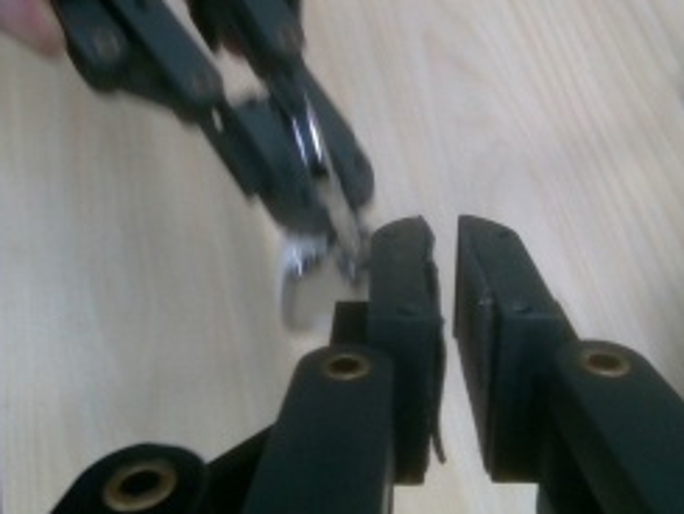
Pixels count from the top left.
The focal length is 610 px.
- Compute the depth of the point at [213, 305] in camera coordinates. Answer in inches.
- 11.3 in.
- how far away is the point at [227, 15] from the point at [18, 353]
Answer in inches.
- 8.1 in.
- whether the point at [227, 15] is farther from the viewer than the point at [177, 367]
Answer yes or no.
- No.
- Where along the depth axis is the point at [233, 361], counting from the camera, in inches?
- 11.0 in.
